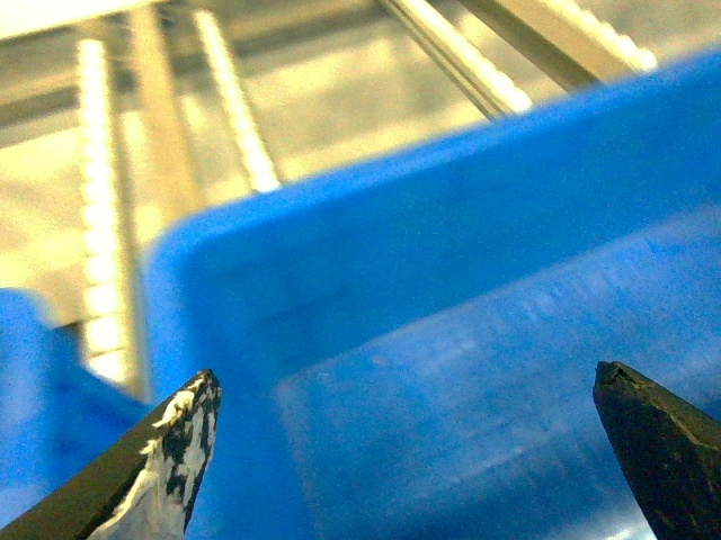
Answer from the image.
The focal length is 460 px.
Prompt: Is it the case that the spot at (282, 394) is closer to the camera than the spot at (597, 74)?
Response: yes

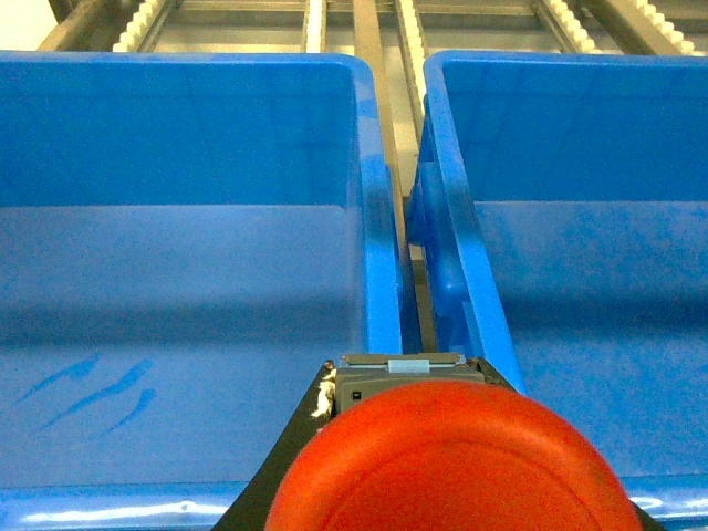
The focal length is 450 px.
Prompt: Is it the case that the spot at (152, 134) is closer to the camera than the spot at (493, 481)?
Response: no

